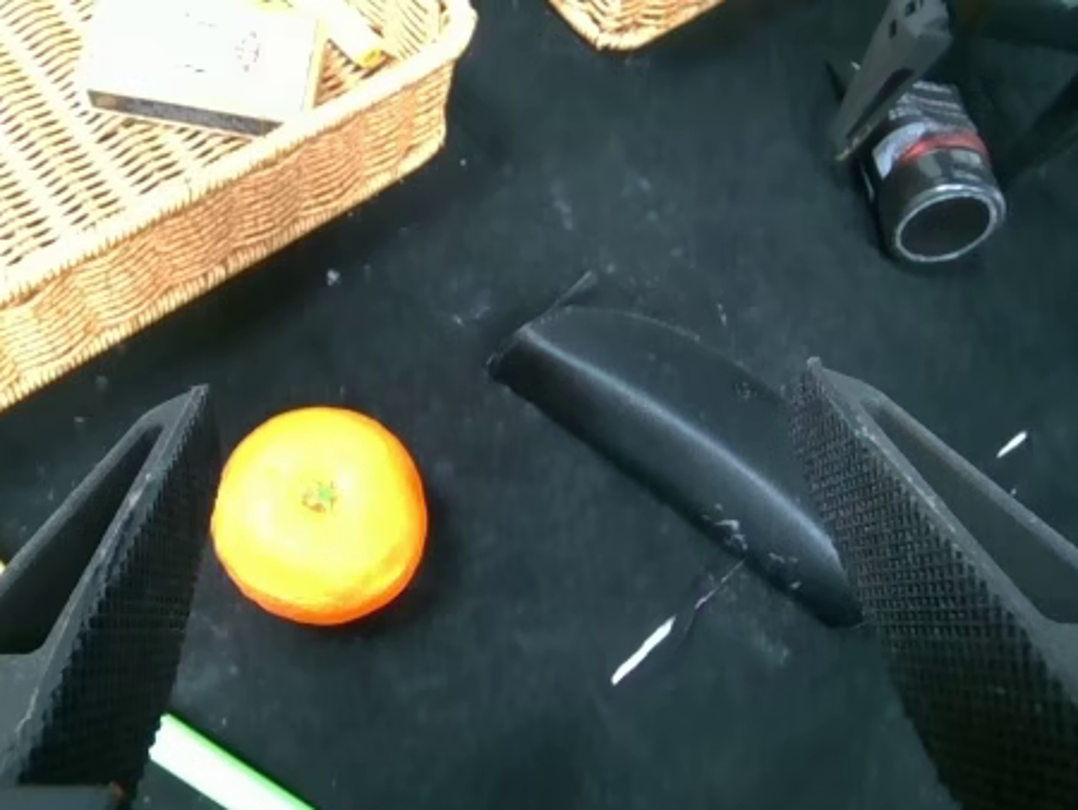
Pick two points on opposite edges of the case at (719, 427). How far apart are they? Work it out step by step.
True size ≈ 6.0 cm
Edges: (667, 500), (753, 381)
Apparent size = √((753 − 667)² + (500 − 381)²) = 147 px
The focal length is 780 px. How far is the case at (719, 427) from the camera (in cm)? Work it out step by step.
Distance from the camera = focal length × true size / apparent size = 780 × 6.0 / 147 = 31.8 cm
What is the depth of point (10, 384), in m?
0.29
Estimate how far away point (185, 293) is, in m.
0.32
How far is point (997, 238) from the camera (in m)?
0.40
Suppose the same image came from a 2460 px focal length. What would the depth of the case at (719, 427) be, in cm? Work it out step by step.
Distance from the camera = focal length × true size / apparent size = 2460 × 6.0 / 147 = 100.4 cm
